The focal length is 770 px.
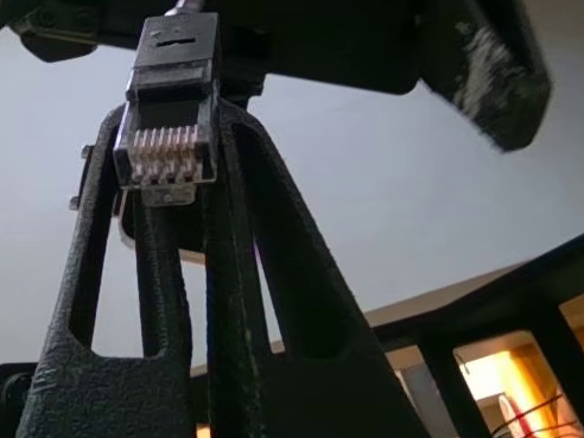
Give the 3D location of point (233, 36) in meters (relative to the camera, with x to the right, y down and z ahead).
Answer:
(-0.017, -0.051, 0.215)

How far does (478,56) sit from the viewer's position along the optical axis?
167 mm

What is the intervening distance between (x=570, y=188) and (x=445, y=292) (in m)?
0.331

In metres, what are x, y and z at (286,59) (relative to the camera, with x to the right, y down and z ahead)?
(-0.002, -0.044, 0.217)

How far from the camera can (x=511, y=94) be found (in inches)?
5.99

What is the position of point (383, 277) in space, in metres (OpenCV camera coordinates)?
(0.174, 0.114, 1.655)

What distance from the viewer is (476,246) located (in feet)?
5.449

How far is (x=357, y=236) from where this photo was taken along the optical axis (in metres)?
1.694

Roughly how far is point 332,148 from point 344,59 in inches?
61.69

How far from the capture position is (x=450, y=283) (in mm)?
1638

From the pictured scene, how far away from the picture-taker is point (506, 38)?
17.4cm

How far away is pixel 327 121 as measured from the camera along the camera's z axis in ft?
5.926

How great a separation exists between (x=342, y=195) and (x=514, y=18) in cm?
155.7

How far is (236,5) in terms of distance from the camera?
211 millimetres

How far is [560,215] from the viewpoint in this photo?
1672 mm
